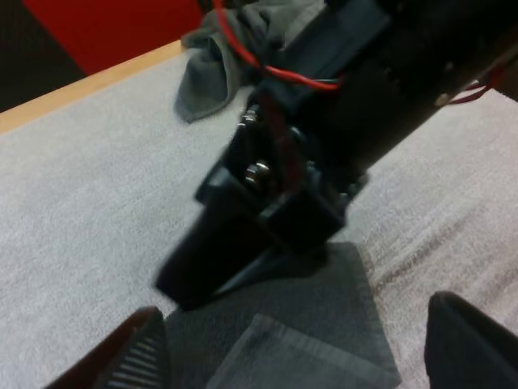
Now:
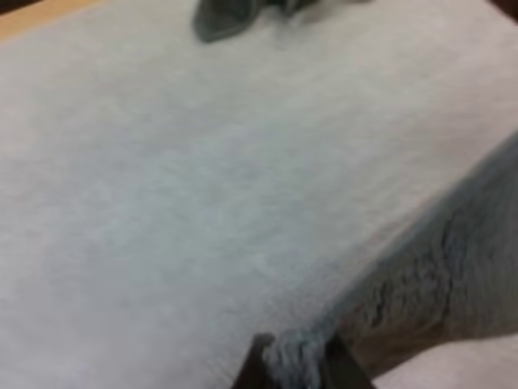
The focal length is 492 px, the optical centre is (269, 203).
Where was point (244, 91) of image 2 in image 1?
hidden
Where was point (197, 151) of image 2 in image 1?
hidden
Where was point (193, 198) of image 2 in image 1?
hidden
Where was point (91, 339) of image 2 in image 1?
out of view
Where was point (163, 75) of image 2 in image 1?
[148, 155]
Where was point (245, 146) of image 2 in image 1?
hidden
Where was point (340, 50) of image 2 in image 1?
hidden
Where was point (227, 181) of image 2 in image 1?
hidden
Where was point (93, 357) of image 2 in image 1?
out of view
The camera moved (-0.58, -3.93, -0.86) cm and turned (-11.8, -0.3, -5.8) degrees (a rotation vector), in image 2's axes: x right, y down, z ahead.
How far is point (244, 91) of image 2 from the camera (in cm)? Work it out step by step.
Same point in image 1: hidden, so can't triangulate
Estimated depth ~ 52.9 cm
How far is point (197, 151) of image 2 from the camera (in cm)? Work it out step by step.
Same point in image 1: hidden, so can't triangulate
Estimated depth ~ 49.1 cm
